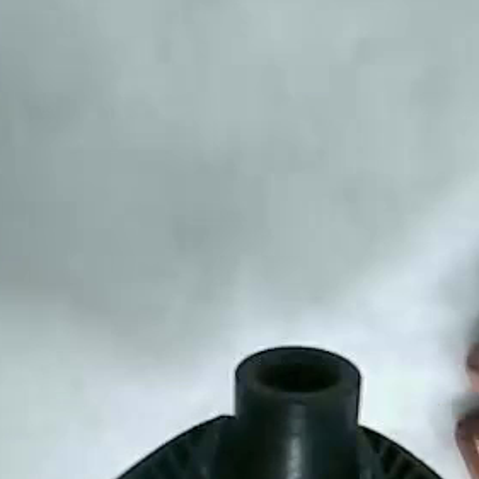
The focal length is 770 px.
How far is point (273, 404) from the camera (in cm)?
11.5
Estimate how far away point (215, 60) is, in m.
0.123
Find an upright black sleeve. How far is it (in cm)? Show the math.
Pixel: (297, 474)
Edges: (210, 473), (360, 473)
Size in the image = 360 − 210 = 150 px
Actual size ≈ 2.4 cm
Distance from the camera = focal length × actual size / size in the image = 770 × 2.4 / 150 = 12.3 cm
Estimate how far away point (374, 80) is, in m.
0.124
